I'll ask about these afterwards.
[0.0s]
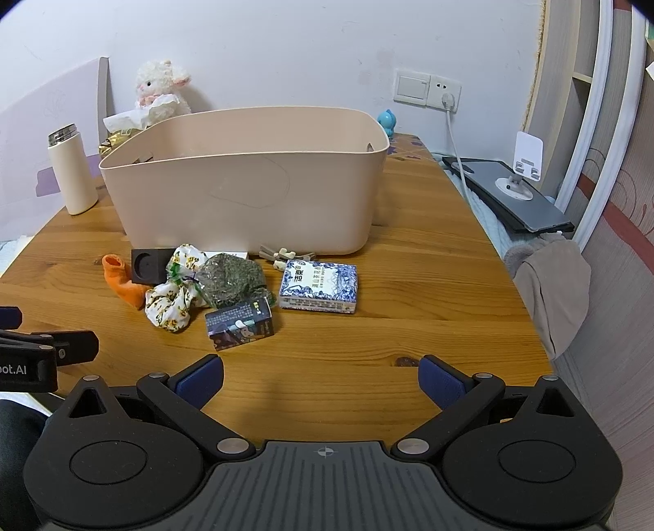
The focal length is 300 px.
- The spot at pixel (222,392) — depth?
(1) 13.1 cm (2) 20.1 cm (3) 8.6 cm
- (2) 20.1 cm
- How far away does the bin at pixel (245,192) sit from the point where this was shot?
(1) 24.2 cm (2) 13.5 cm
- (1) 24.2 cm
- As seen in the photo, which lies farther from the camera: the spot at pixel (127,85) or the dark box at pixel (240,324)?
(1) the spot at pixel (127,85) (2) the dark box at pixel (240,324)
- (1) the spot at pixel (127,85)
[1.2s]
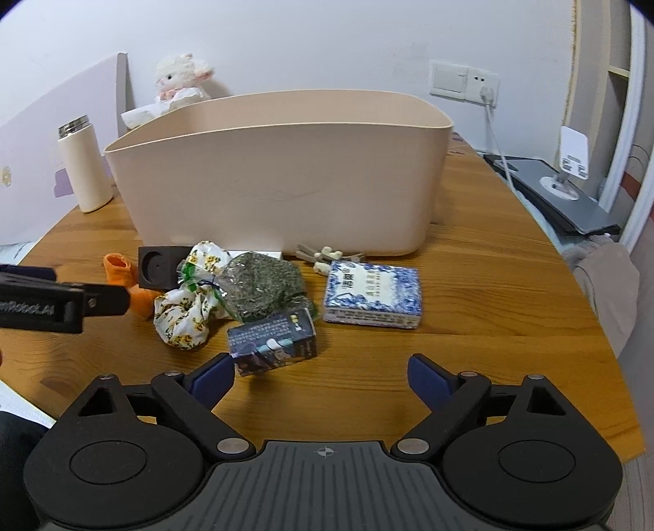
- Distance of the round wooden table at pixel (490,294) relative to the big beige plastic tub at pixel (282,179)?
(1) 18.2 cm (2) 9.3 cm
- (1) 18.2 cm
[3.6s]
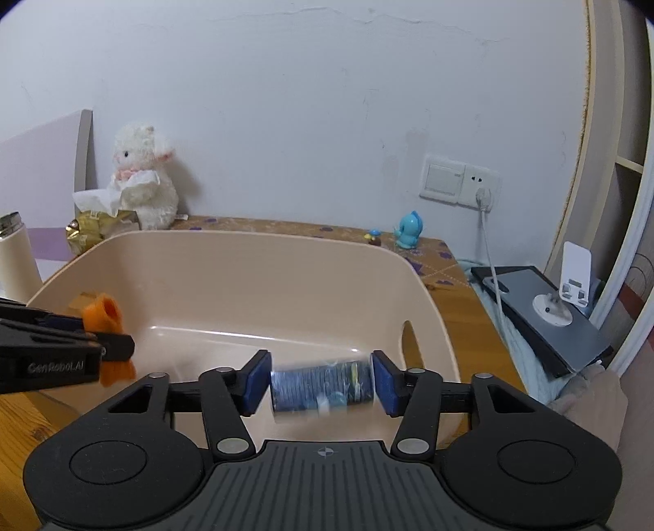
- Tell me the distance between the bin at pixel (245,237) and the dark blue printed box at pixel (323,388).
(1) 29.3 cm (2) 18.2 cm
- (2) 18.2 cm
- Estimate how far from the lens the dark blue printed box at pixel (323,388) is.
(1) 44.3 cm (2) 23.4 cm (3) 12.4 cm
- (3) 12.4 cm
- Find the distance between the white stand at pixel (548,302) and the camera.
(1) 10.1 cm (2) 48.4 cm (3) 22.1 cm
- (2) 48.4 cm
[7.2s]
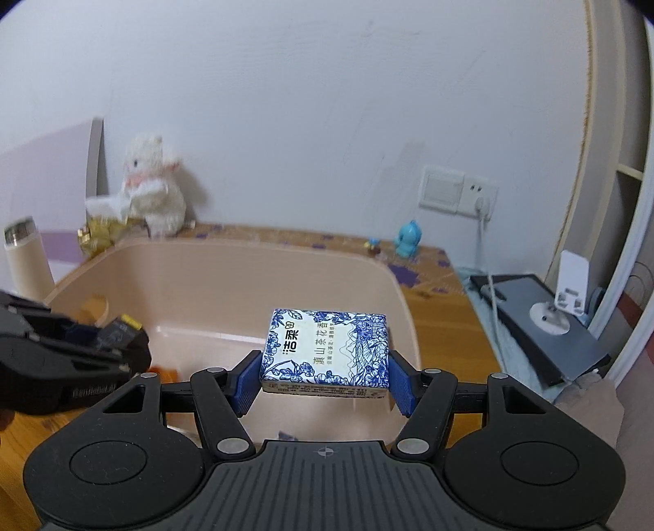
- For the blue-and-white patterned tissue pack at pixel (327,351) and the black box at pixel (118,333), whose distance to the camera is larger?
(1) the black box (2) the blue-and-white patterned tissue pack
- (1) the black box
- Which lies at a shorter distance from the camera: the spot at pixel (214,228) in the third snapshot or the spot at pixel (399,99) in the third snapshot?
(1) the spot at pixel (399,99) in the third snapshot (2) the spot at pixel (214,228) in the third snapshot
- (1) the spot at pixel (399,99) in the third snapshot
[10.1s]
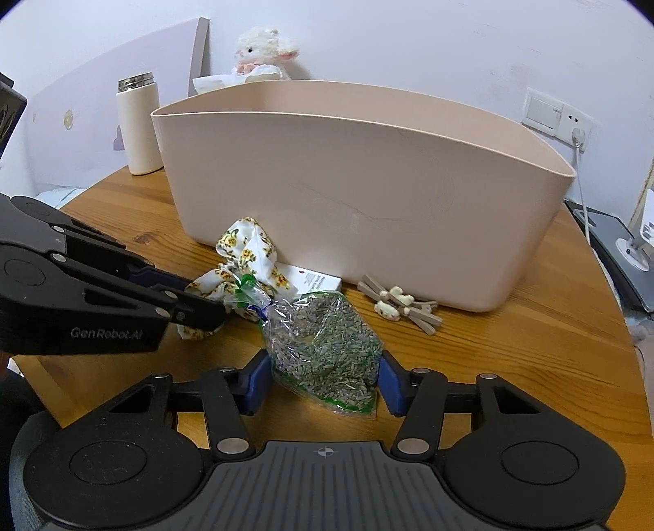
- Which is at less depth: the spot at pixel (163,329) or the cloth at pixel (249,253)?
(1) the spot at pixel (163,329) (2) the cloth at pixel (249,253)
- (1) the spot at pixel (163,329)
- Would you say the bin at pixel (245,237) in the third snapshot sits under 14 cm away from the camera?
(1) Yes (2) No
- (2) No
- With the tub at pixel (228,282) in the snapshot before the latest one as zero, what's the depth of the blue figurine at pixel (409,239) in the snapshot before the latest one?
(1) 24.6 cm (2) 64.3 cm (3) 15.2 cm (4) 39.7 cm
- (1) 24.6 cm
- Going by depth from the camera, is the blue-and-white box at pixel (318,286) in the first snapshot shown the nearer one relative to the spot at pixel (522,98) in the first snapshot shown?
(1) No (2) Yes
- (2) Yes
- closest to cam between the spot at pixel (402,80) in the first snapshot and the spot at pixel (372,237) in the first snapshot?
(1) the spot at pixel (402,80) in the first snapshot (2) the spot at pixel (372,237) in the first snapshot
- (2) the spot at pixel (372,237) in the first snapshot
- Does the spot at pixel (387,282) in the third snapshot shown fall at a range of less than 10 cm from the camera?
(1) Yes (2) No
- (2) No
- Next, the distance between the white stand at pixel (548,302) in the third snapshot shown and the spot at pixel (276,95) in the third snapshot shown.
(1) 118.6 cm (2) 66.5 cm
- (2) 66.5 cm
